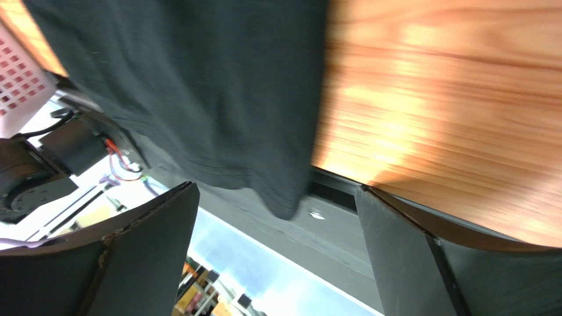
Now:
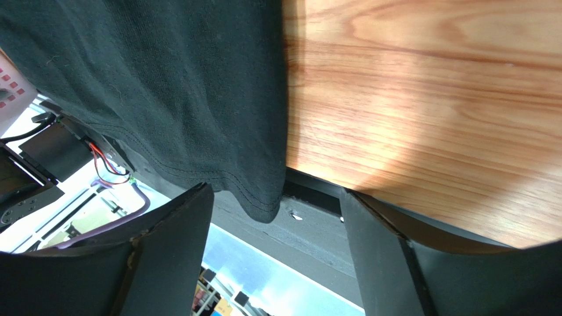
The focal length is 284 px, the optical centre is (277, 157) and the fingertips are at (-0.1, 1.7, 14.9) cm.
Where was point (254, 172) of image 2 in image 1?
[281, 169]
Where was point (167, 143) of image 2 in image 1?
[197, 139]
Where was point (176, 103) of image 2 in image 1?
[210, 101]
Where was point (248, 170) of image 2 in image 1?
[274, 167]
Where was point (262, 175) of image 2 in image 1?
[288, 173]
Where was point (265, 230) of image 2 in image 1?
[282, 229]
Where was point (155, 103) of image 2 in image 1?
[190, 100]
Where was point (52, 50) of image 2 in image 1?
[92, 46]
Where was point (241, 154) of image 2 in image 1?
[269, 151]
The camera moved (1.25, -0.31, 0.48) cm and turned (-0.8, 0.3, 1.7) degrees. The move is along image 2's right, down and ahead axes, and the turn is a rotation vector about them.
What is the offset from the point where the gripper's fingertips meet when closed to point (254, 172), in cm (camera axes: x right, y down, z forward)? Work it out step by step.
In image 1: (281, 169)
Lens distortion: small
Corrected for the turn = (281, 169) rotated by (0.8, -0.3, -1.7) degrees = (280, 165)
Disparity in x = 280 - 254 = 26 px
Pixels from centre = 280 - 277 = 3 px
Depth = (focal length * move right - pixels from centre * move ahead) / disparity = (284 * 1.25 - 3 * 0.48) / 26 = (355 - 1.44) / 26 = 353.56 / 26 = 13.6 cm
Right of the camera = (x - centre x) * depth / focal length = (254 - 277) * 13.6 / 284 = -1.1 cm
Down from the camera = (y - centre y) * depth / focal length = (172 - 157) * 13.6 / 284 = 0.7 cm
From the fingertips = (right, down, depth) - fingertips = (-1.1, 0.7, 13.6) - (-0.1, 1.7, 14.9) = (-1.0, -1.0, -1.3) cm
Between the fingers? maybe
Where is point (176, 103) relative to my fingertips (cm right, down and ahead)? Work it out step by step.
In image 1: (210, 101)
Lens distortion: small
Corrected for the turn = (210, 101) rotated by (0.8, -0.3, -1.7) degrees = (207, 99)
Disparity in x = 207 - 176 = 31 px
Pixels from centre = 207 - 277 = -70 px
Depth = (focal length * move right - pixels from centre * move ahead) / disparity = (284 * 1.25 - (-70) * 0.48) / 31 = (355 - (-33.6)) / 31 = 388.6 / 31 = 12.5 cm
Right of the camera = (x - centre x) * depth / focal length = (176 - 277) * 12.5 / 284 = -4.4 cm
Down from the camera = (y - centre y) * depth / focal length = (103 - 157) * 12.5 / 284 = -2.4 cm
From the fingertips = (right, down, depth) - fingertips = (-4.4, -2.4, 12.5) - (-0.1, 1.7, 14.9) = (-4.3, -4.1, -2.4) cm
Between the fingers? no
